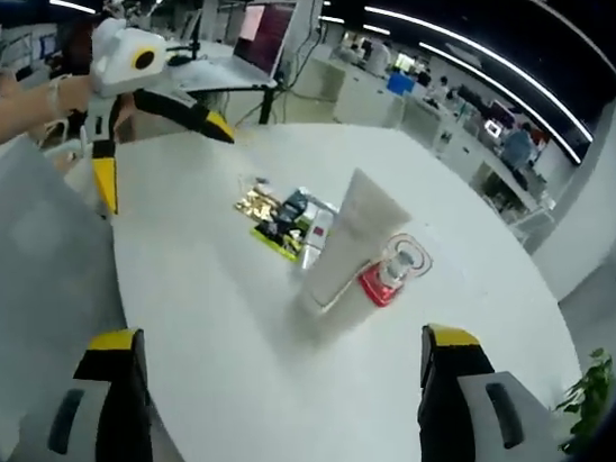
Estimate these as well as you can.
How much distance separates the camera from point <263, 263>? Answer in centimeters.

33

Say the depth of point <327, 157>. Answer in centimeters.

60

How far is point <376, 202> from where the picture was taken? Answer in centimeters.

18

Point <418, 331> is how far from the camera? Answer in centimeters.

32

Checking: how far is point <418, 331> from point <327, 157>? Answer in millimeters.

458

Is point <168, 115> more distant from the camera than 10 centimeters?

yep

